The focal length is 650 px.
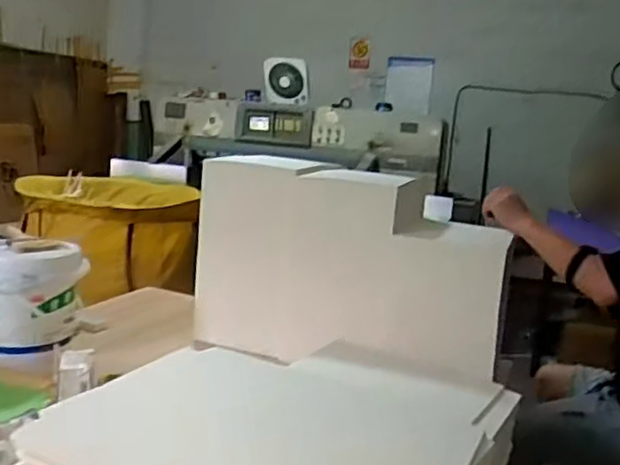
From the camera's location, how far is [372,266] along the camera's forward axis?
151.5cm

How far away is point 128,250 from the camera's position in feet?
8.44

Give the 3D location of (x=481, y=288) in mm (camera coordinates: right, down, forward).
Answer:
(367, 121, 1403)

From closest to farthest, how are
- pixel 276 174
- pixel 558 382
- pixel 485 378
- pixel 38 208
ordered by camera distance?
pixel 485 378
pixel 276 174
pixel 558 382
pixel 38 208

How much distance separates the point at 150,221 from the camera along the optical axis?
8.616 ft

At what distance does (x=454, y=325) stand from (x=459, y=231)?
0.700 ft

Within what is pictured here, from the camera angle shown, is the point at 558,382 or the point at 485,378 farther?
the point at 558,382

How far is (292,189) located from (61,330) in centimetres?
62.0

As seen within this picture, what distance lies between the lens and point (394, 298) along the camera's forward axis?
149.9cm

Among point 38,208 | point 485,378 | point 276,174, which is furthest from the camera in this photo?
point 38,208

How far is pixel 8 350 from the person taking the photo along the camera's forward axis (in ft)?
4.75

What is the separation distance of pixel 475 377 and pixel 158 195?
6.088ft

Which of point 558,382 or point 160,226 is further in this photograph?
point 160,226

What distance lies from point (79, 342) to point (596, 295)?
1193 millimetres

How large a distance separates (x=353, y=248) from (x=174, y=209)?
1267 mm

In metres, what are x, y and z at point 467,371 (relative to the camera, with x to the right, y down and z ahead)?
(0.349, 0.306, 1.444)

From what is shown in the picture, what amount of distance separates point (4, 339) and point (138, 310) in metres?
0.42

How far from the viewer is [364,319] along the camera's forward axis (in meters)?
1.55

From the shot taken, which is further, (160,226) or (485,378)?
(160,226)

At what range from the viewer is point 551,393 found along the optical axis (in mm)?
1779

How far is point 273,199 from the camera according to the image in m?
1.59

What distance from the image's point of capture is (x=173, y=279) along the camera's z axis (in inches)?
104.70

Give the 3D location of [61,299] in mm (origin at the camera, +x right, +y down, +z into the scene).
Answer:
(-561, 151, 1476)
